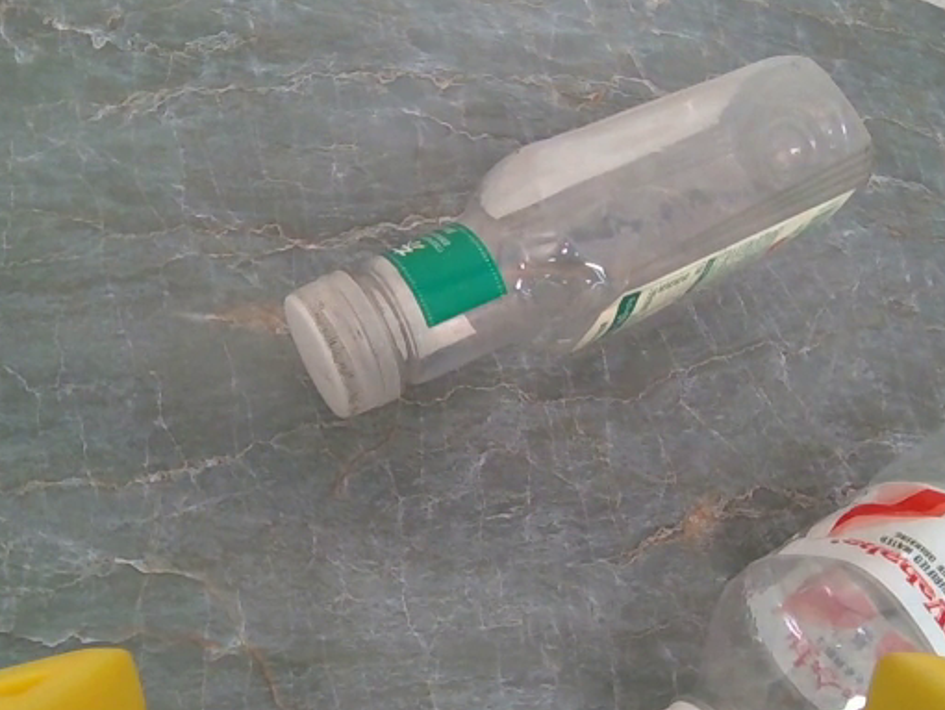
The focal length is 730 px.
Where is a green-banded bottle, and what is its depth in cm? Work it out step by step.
Pixel: (595, 230)
Opposite edges: (537, 142), (622, 325)
Apparent span = √((622 − 537)² + (325 − 142)²) = 202 px
Actual span ≈ 6.2 cm
Depth = focal length × actual span / apparent span = 730 × 6.2 / 202 = 22.4 cm
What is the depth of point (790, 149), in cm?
24.3
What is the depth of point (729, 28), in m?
0.359
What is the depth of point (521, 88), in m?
0.306
